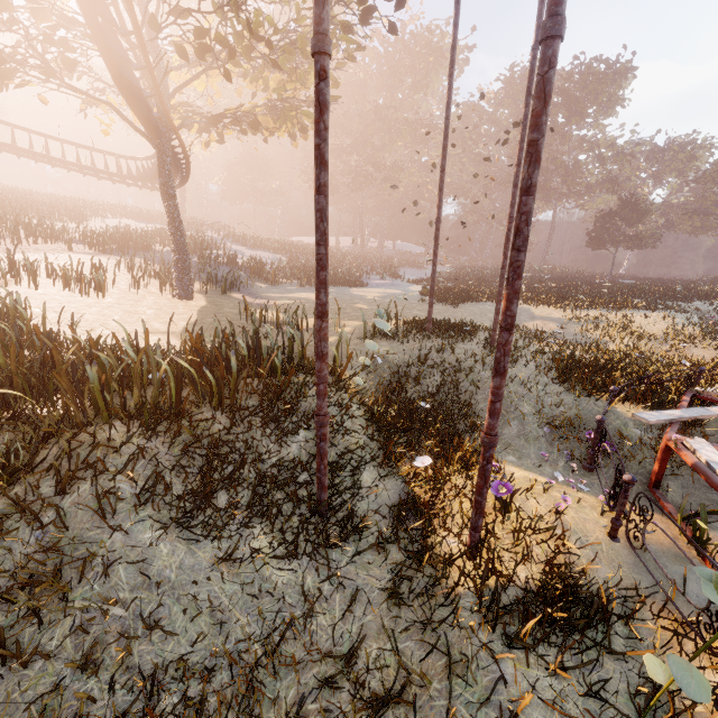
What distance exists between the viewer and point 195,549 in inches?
164

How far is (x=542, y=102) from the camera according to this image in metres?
3.24

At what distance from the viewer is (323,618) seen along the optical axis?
4031 millimetres

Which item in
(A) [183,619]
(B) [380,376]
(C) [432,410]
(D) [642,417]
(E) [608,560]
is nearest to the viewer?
(A) [183,619]

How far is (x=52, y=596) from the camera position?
11.3ft

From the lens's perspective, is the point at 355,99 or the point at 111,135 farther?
the point at 111,135

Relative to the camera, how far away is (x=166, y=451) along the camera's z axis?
16.4 feet

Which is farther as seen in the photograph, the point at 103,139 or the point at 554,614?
the point at 103,139

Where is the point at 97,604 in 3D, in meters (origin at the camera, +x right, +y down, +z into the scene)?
(-2.43, 2.28, 3.33)

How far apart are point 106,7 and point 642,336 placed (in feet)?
69.5

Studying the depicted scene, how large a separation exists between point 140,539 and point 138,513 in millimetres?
337

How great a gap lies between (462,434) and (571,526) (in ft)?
9.29

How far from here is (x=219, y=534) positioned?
410 cm

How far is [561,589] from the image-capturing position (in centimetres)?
404

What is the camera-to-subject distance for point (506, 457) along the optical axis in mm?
7508

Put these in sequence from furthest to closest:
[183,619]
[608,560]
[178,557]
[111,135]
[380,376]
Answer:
[111,135]
[380,376]
[608,560]
[178,557]
[183,619]

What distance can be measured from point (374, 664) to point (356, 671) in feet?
0.64

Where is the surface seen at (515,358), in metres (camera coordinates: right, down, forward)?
(4.56, -0.02, 10.45)

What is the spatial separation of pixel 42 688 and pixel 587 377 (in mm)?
11204

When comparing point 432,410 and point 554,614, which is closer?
point 554,614

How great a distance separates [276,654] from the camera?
372 cm

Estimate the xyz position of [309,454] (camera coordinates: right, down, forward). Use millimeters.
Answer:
(-840, 1615, 6043)

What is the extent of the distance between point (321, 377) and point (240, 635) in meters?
2.90
